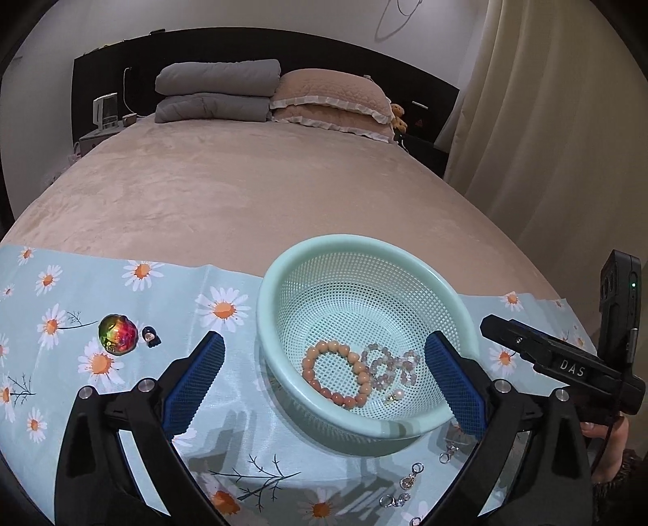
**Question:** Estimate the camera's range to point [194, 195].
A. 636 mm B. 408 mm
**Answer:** B. 408 mm

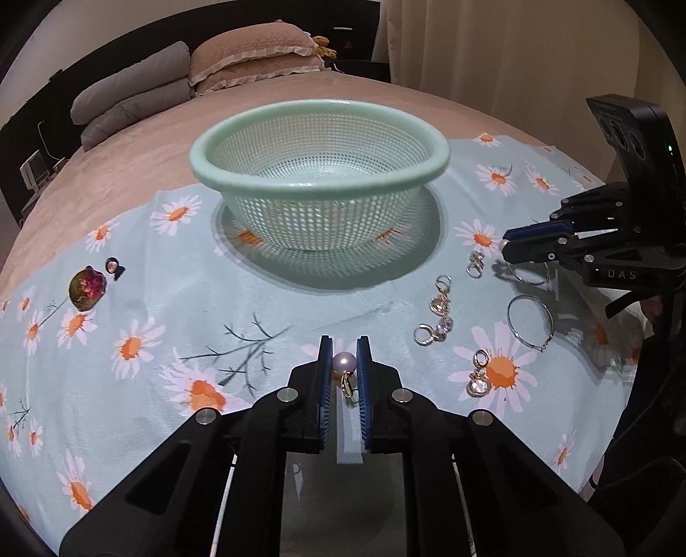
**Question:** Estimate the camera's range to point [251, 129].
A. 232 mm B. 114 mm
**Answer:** A. 232 mm

